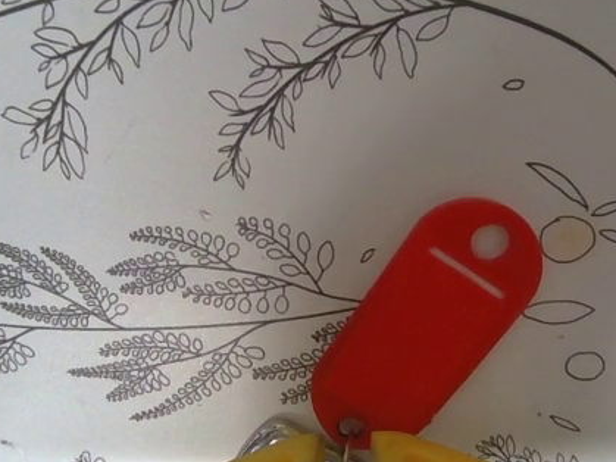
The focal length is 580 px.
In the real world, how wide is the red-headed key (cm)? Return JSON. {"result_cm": 2.2}
